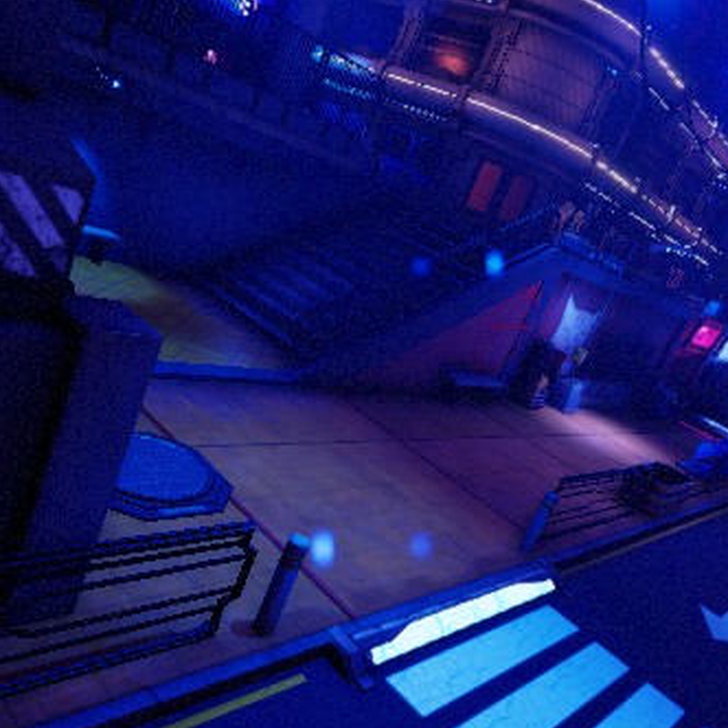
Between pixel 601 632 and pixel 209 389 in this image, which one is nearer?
pixel 601 632

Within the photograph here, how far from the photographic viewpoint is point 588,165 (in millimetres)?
28044

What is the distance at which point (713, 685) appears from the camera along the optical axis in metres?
9.64

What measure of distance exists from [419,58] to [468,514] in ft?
81.9

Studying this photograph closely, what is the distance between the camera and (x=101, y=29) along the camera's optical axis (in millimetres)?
15539

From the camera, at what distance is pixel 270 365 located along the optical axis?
15.0m

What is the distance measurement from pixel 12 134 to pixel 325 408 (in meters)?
9.39

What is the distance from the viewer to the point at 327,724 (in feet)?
21.1

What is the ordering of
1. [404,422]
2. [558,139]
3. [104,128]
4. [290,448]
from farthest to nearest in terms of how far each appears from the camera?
[558,139] → [104,128] → [404,422] → [290,448]

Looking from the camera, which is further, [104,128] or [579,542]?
[104,128]

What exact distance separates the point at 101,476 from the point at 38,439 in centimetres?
60

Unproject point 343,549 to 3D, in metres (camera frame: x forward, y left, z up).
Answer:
(9.11, 0.23, -2.42)

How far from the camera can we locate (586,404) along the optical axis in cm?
2451

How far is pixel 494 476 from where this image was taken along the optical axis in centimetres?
1394

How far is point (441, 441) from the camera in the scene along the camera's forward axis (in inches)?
582

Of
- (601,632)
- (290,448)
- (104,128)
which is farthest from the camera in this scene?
(104,128)

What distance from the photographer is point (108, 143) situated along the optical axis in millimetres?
16608

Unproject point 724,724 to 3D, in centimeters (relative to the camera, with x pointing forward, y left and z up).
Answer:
(877, -480, -478)

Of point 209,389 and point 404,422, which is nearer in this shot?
point 209,389

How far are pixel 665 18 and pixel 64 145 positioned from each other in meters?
31.2

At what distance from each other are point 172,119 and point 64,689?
14.5 metres

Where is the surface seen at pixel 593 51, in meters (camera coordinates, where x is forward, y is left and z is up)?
(26.86, -8.97, 12.04)

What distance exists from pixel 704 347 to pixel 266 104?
77.1ft
